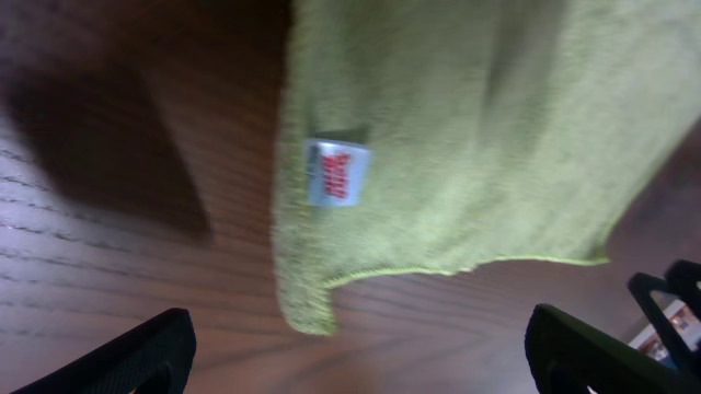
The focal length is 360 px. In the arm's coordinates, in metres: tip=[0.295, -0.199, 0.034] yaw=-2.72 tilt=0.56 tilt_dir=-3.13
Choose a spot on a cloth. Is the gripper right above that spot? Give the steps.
Cloth: at (519, 103)
Going straight down, the gripper lands at: (290, 225)
Offset right in the image: about 0.105 m
Offset up in the image: about 0.025 m
Image right, in the arm's axes = (cos(yaw), sin(yaw)) = (cos(-2.72), sin(-2.72)) = (-0.912, -0.409)
Image up, in the arm's axes = (-sin(yaw), cos(yaw)) = (0.409, -0.912)
Move = offset right * image right + offset up * image up = 0.105 * (-0.912, -0.409) + 0.025 * (0.409, -0.912) = (-0.086, -0.066) m
Goal = tip + move = (0.295, -0.199) + (-0.086, -0.066) = (0.209, -0.265) m
Length of the move = sqrt((-0.086)^2 + (-0.066)^2) = 0.108 m
Lined up (within 0.02 m)? 0.108 >= 0.02, so no
